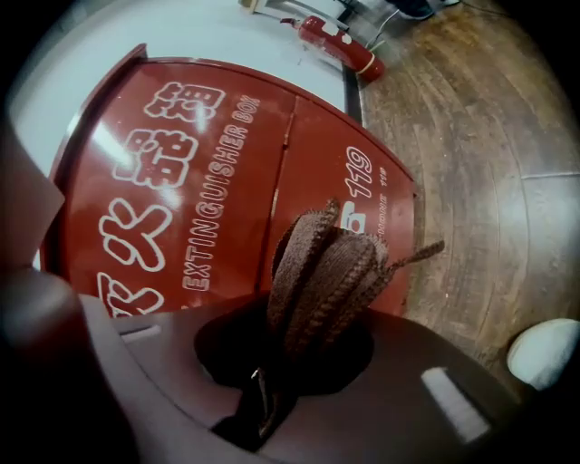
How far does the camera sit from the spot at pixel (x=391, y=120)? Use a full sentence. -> The picture puts the spot at pixel (x=391, y=120) at a depth of 29.2 cm.
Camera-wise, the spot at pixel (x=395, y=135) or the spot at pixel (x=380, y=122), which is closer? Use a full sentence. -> Comparing the spot at pixel (x=395, y=135) with the spot at pixel (x=380, y=122), the nearer to the camera is the spot at pixel (x=395, y=135).
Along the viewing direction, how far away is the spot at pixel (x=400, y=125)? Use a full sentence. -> The spot at pixel (x=400, y=125) sits 26.8 cm from the camera.
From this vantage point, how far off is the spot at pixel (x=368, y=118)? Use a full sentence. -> From the viewpoint of this photo, the spot at pixel (x=368, y=118) is 38.5 cm away.
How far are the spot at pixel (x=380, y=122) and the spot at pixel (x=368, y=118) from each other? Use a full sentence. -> The straight-line distance between the spot at pixel (x=380, y=122) and the spot at pixel (x=368, y=118) is 7.9 cm.
